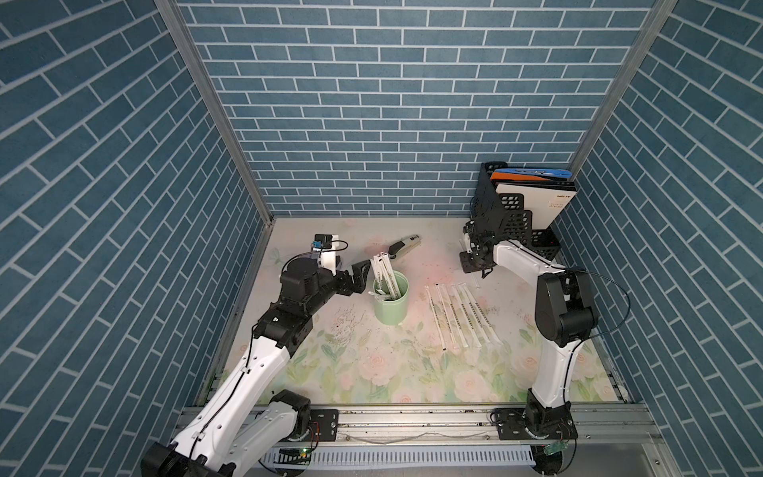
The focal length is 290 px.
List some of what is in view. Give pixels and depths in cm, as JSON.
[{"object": "black mesh file holder", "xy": [491, 209], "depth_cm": 97.1}, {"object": "blue folder", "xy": [550, 174], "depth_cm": 96.9}, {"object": "green cylindrical cup", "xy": [393, 311], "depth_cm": 87.4}, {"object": "aluminium base rail", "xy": [595, 424], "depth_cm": 77.3}]
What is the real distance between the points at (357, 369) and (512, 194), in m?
0.723
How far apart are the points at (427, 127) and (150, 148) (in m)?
0.749
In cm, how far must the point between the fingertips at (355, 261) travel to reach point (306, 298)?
21.1
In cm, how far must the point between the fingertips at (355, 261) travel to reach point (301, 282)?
22.5
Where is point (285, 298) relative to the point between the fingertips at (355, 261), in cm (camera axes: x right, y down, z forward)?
-10.5, 5.9, -19.3
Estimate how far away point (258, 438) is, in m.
0.530
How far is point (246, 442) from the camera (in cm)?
50.9
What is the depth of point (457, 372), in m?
0.843
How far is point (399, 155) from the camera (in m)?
1.044
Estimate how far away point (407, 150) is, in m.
1.032
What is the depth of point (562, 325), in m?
0.536
